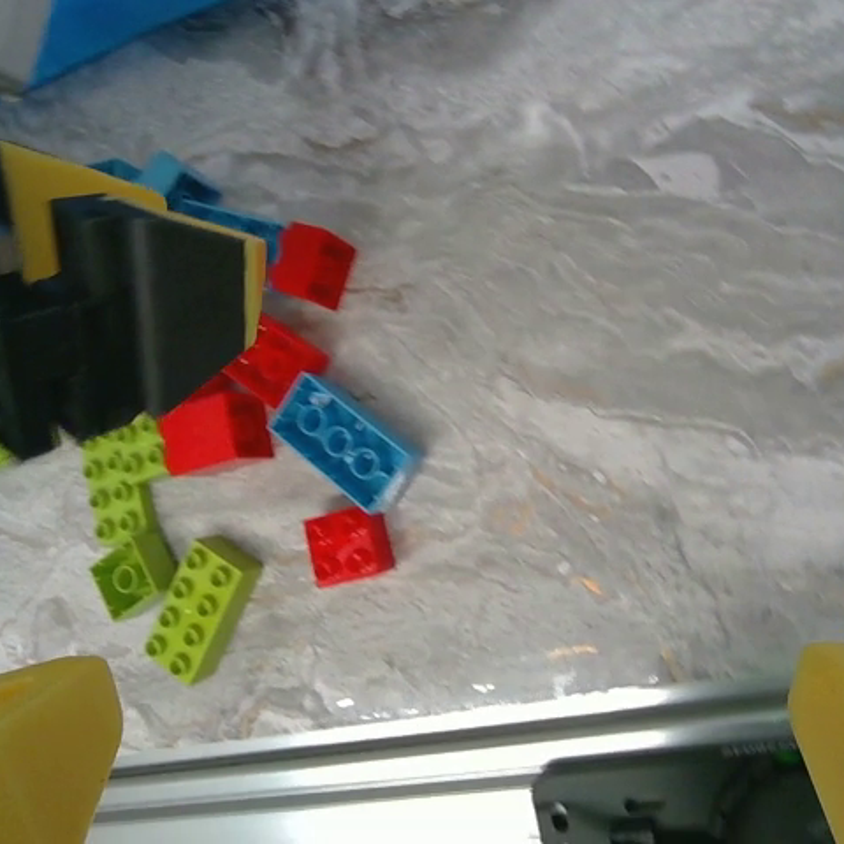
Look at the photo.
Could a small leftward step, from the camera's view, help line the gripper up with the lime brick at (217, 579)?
Yes.

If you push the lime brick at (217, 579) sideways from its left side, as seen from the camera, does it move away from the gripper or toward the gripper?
Toward the gripper.

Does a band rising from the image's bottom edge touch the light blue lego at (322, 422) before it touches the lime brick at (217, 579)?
No.

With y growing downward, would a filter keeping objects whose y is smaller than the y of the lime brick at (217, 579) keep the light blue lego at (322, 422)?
Yes.

